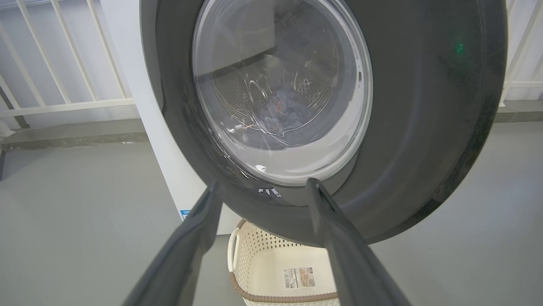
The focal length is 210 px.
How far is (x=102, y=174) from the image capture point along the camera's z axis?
0.94 meters

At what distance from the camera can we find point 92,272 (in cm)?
54.9

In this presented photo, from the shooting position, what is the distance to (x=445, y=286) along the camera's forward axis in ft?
1.50

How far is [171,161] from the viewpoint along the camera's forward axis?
477 millimetres

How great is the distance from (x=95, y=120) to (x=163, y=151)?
1081 millimetres

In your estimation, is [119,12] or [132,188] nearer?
[119,12]

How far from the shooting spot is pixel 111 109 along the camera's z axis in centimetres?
113.9

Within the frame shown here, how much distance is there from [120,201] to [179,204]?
0.41 m

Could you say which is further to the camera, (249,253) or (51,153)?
(51,153)

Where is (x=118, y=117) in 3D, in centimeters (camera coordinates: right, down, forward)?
(-86.3, -17.1, 116.9)

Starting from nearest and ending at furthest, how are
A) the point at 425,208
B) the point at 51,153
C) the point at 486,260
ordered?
the point at 425,208, the point at 486,260, the point at 51,153

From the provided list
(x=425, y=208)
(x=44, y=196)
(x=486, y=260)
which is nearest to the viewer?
(x=425, y=208)

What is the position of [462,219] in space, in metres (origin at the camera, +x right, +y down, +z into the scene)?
(0.594, 0.219, 0.615)

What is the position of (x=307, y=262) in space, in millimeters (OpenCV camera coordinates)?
(99, 302, 543)

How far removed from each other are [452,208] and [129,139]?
1.48 m

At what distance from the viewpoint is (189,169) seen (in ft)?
1.60

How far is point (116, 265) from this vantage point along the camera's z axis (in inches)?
22.29

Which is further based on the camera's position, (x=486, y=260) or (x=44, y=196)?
(x=44, y=196)

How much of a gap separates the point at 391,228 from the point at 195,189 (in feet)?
1.42

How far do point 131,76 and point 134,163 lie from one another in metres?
0.77

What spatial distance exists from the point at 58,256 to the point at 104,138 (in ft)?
2.31

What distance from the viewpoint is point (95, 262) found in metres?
0.58

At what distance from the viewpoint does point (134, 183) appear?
87.2cm
